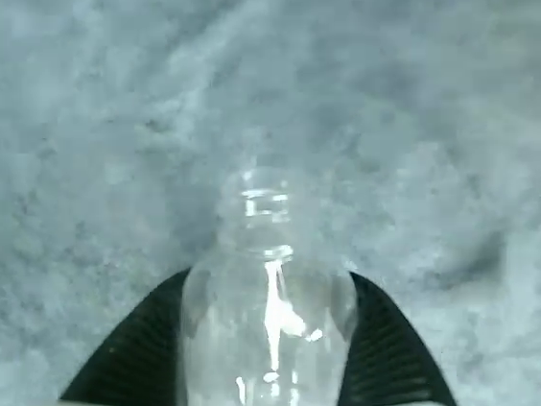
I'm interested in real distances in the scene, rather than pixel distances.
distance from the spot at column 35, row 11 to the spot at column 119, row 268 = 7 cm
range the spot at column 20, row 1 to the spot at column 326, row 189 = 8 cm
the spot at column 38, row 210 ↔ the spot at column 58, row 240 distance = 1 cm
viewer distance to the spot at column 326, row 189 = 11 cm
